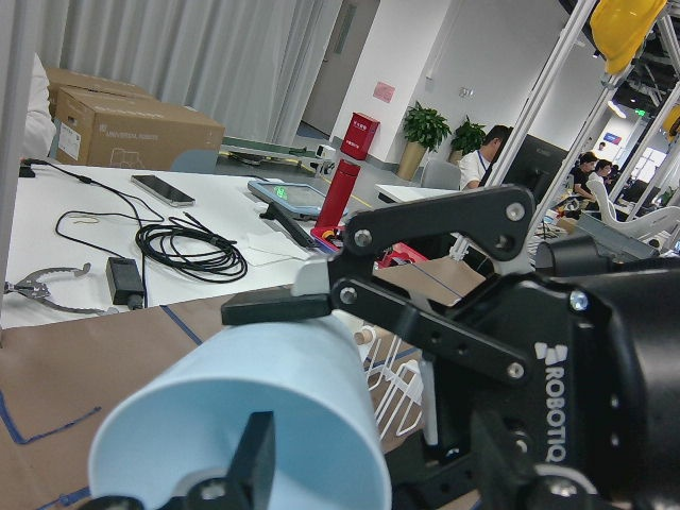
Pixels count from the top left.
range to the spot at pixel (90, 347) ... 58.5 cm
the spot at pixel (351, 461) z-depth ... 15.0 cm
the spot at pixel (146, 119) depth ... 280.8 cm
the spot at pixel (626, 388) depth (from camera) ... 13.9 cm
range the spot at pixel (90, 347) to the spot at pixel (626, 388) ... 58.9 cm
the spot at pixel (15, 442) z-depth ... 44.4 cm
